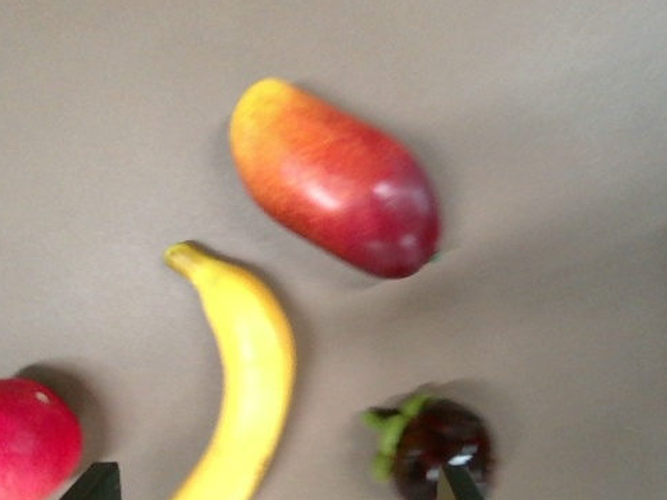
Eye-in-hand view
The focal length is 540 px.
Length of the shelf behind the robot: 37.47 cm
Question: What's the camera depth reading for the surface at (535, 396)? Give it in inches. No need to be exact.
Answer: 12

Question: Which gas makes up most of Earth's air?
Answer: Nitrogen

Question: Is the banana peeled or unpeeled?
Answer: Unpeeled

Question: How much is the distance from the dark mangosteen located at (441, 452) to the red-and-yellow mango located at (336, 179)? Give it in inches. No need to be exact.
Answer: 6

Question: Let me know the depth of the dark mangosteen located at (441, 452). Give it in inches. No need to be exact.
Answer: 10

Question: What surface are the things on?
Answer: They are on a plain, smooth, greyish-brown surface.

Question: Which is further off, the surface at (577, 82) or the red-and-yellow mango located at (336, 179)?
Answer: surface at (577, 82)

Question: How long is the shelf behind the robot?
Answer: 37.47 cm

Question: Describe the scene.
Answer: Several fruits, or imitation fruits, lie spread out on a plain greyish-brown surface. There is a red-and-yellow mango, a yellow banana, a dark round fruit with green leaves at its top, and a red round fruit cut off by the left edge. Dark gripper tips show at the bottom of the view.

